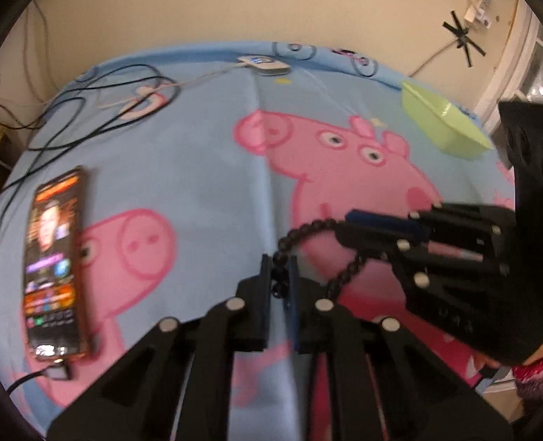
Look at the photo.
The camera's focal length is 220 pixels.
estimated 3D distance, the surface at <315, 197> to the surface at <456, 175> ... 24.3 cm
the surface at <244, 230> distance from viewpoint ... 14.0 cm
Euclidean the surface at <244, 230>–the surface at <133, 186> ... 10.0 cm
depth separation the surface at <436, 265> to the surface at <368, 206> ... 8.7 cm
